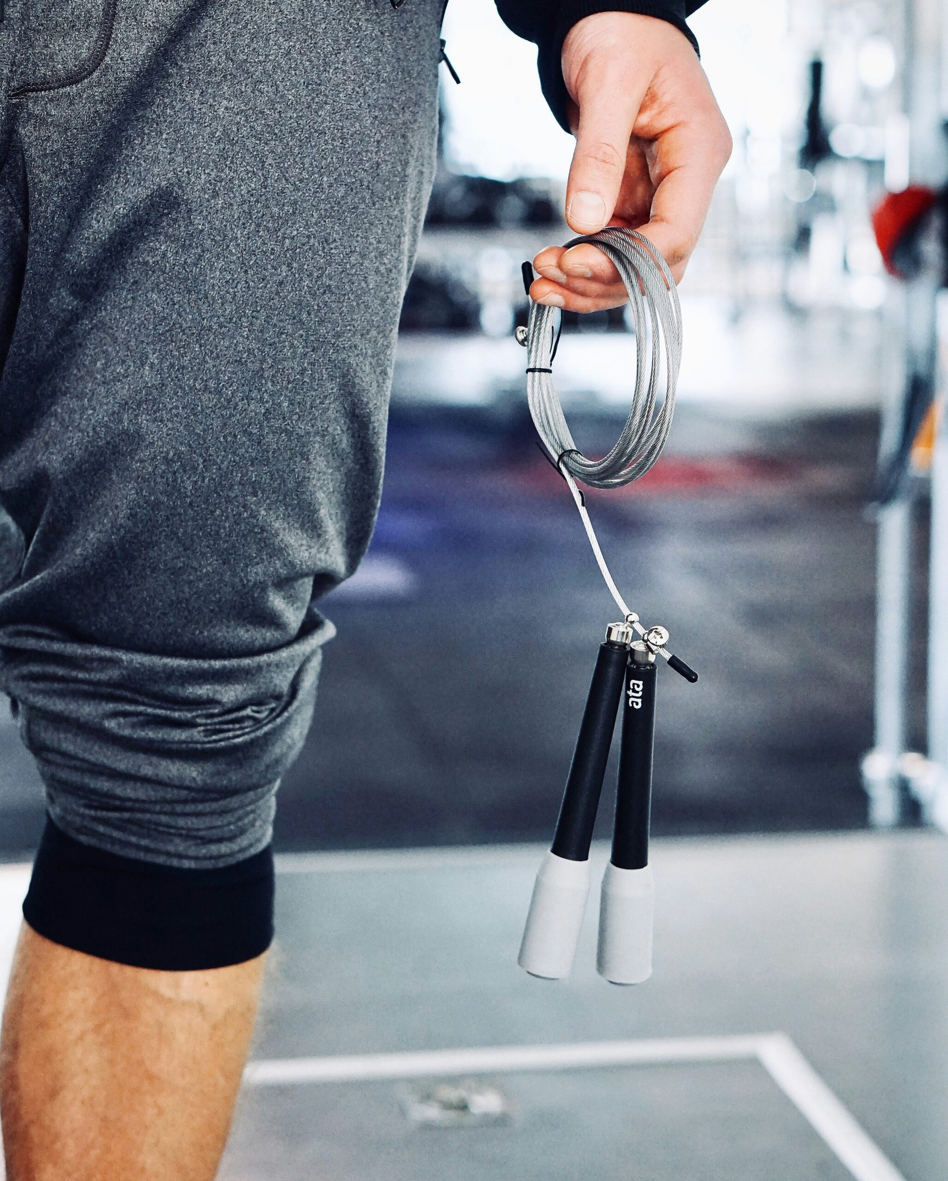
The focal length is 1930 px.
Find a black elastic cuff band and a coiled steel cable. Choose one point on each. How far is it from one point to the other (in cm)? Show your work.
Black elastic cuff band: pixel (149, 906), depth ≈ 100.6 cm
Coiled steel cable: pixel (646, 392), depth ≈ 93.8 cm
Offset across the image ≈ 36.2 cm
Depth offset = 100.6 - 93.8 = 6.8 cm
Distance = √(offset across the image² + depth offset²) = √(36.2² + 6.8²) = 36.8 cm
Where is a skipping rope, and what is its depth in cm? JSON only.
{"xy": [617, 645], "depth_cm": 93.2}
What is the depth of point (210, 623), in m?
0.98
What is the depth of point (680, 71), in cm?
98.0
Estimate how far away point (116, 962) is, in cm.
100.8
